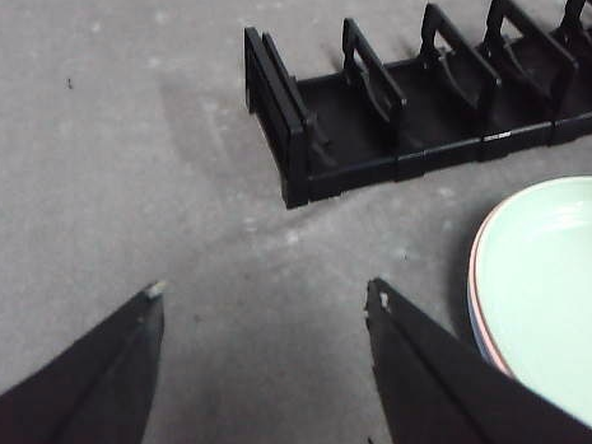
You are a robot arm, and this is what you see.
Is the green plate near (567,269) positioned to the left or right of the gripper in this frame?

Right

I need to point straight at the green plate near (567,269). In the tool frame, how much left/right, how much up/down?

19.3 centimeters right; 12.7 centimeters down

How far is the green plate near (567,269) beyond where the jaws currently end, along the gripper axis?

22.3 centimeters

